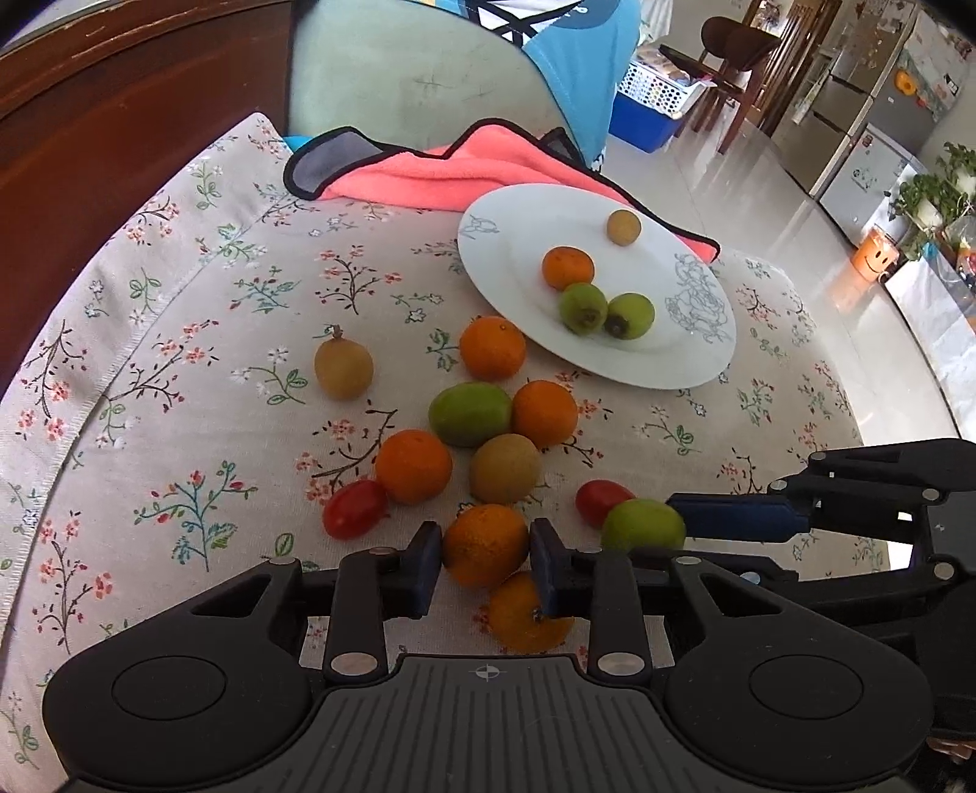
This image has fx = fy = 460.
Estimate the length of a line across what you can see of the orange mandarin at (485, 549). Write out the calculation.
Real size ≈ 2.9 cm
Edge pixels: (484, 588), (487, 504)
Size in the image = √((487 − 484)² + (588 − 504)²) = 84 px
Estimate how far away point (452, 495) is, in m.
0.190
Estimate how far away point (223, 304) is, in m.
0.217
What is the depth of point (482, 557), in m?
0.140
